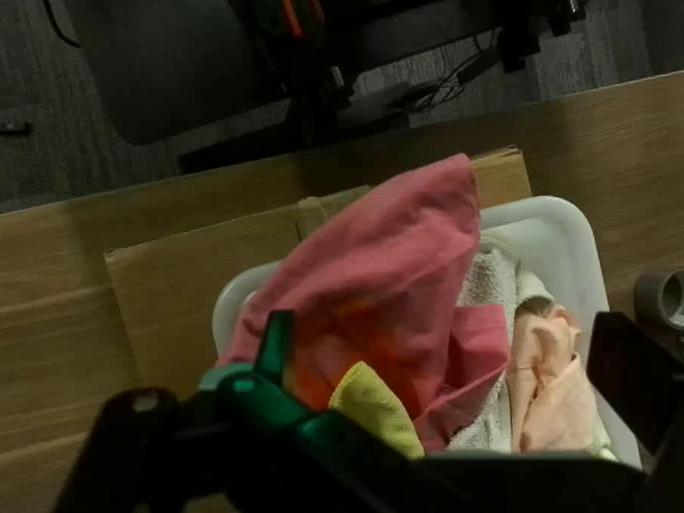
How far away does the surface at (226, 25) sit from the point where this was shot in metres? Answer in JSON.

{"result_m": 0.482}

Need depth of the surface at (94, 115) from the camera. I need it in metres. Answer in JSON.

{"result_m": 1.422}

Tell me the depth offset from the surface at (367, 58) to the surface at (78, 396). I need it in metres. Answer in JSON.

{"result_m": 0.178}

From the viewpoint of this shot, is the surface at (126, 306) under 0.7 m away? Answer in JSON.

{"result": true}

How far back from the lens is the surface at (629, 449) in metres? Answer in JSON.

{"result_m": 0.401}

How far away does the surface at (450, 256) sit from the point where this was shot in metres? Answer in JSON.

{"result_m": 0.339}

